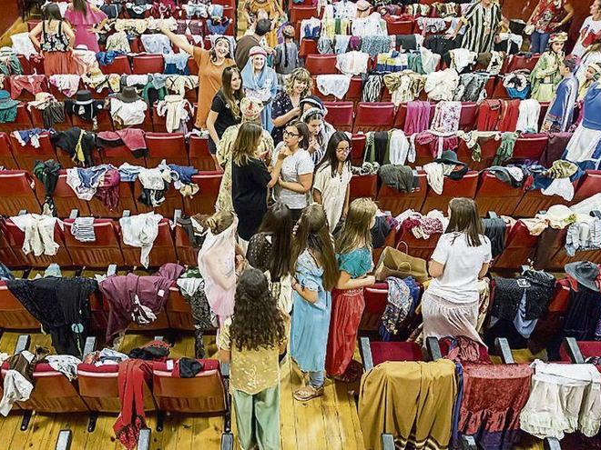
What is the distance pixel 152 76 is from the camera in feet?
24.4

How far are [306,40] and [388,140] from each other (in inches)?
126

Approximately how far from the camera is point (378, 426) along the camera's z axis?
13.0 feet

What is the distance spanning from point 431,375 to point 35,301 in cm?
292

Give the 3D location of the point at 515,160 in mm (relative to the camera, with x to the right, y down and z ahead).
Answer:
(2371, -711, 6683)

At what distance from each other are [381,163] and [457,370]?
10.3ft

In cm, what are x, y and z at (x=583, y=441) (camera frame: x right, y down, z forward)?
(201, 154, 429)

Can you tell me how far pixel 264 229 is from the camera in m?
4.06

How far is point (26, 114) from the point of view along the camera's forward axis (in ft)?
23.6

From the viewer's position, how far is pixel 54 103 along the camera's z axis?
7.04 m

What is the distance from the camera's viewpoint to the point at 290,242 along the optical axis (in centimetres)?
407

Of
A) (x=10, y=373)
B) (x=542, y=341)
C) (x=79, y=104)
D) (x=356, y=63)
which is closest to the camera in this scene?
(x=10, y=373)

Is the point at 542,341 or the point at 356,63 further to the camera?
the point at 356,63

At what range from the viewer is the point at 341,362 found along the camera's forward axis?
4.61 metres

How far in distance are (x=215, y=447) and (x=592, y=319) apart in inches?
118

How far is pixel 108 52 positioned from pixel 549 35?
21.9ft

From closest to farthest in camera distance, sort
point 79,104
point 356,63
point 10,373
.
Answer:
point 10,373
point 79,104
point 356,63

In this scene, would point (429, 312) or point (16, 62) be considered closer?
point (429, 312)

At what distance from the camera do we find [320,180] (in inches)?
200

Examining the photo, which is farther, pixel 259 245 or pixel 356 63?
pixel 356 63

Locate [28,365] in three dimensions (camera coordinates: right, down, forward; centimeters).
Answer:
(-182, 95, 417)

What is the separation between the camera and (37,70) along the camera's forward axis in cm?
814

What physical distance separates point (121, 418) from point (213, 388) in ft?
2.03
